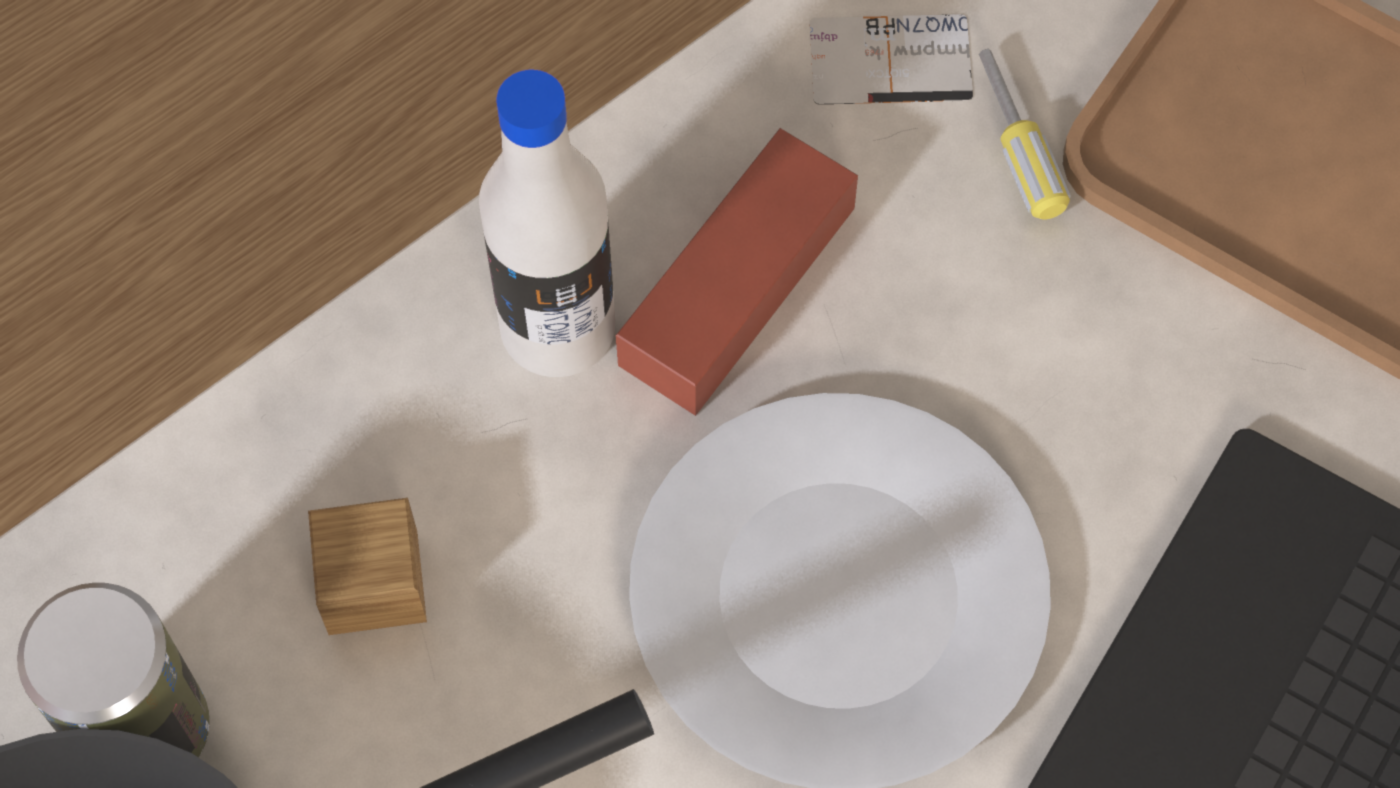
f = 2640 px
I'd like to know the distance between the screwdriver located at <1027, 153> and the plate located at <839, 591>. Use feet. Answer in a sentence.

Between the screwdriver located at <1027, 153> and the plate located at <839, 591>, the distance is 0.8 ft.

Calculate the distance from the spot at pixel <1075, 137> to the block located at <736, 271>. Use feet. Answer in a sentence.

The 3D distance between the spot at pixel <1075, 137> and the block located at <736, 271> comes to 0.7 ft.

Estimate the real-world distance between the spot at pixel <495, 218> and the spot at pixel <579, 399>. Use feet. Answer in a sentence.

The 3D distance between the spot at pixel <495, 218> and the spot at pixel <579, 399> comes to 0.5 ft.

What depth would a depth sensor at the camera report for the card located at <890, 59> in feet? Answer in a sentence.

The camera sees the card located at <890, 59> at a depth of 4.7 ft.

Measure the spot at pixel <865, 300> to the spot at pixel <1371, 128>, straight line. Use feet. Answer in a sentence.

The spot at pixel <865, 300> and the spot at pixel <1371, 128> are 1.0 ft apart.

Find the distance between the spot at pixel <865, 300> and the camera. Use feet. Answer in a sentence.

Measured from the camera, the spot at pixel <865, 300> is 4.5 ft away.

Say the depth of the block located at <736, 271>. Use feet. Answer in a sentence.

The image puts the block located at <736, 271> at a depth of 4.4 ft.

